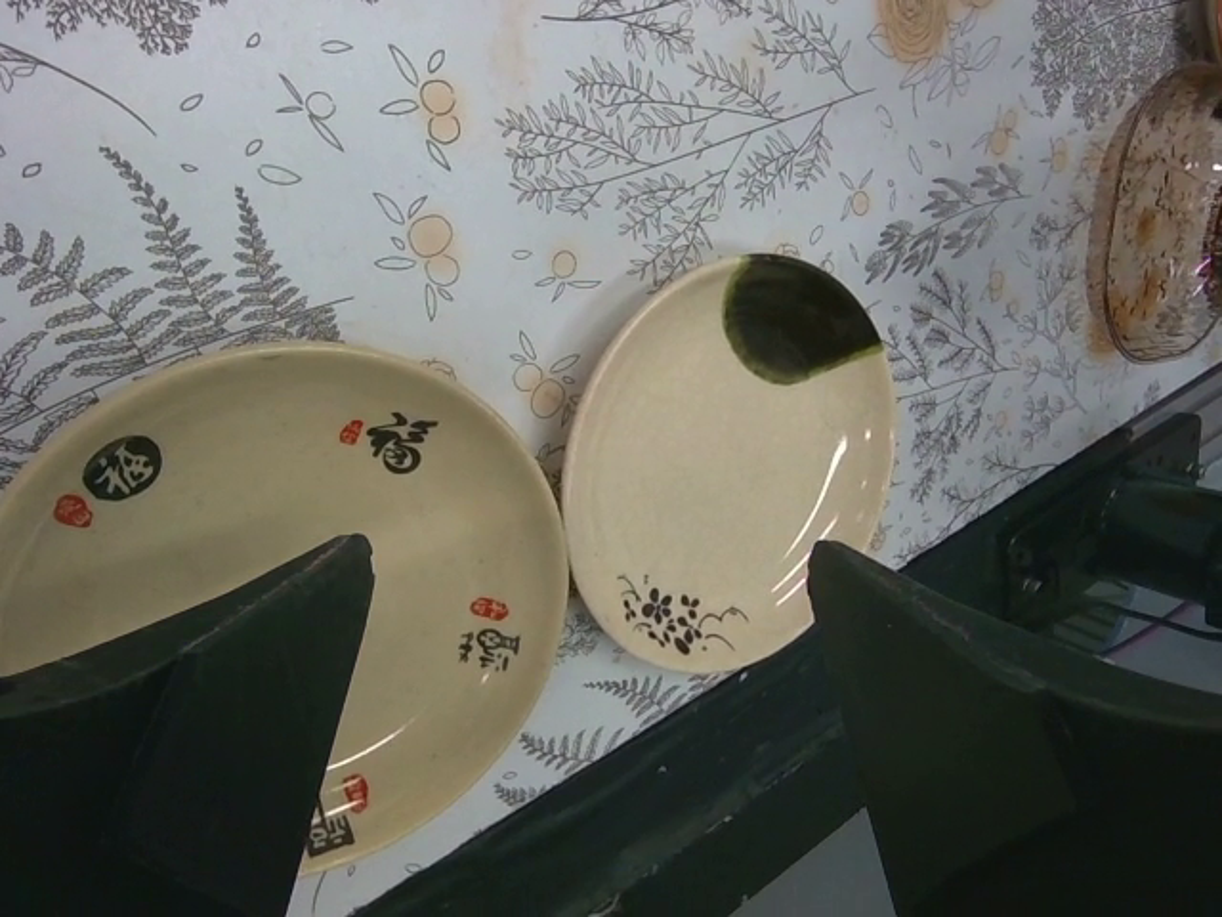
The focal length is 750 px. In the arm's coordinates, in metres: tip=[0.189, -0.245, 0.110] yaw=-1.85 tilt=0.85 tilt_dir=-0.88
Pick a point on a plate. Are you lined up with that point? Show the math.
Plate: pixel (732, 444)
Spot straight below the gripper: (434, 475)
Offset right in the image ~ 0.114 m
Offset up in the image ~ -0.002 m
Image right, in the arm's axes = (cos(yaw), sin(yaw)) = (cos(-1.85), sin(-1.85)) = (-0.276, -0.961)
Image up, in the arm's axes = (-sin(yaw), cos(yaw)) = (0.961, -0.276)
Move = offset right * image right + offset up * image up = 0.114 * (-0.276, -0.961) + (-0.002) * (0.961, -0.276) = (-0.033, -0.109) m
New position = tip + move = (0.189, -0.245) + (-0.033, -0.109) = (0.156, -0.354) m
Length of the move = sqrt((-0.033)**2 + (-0.109)**2) = 0.114 m
Lined up (within 0.02 m)? 0.114 >= 0.02, so no
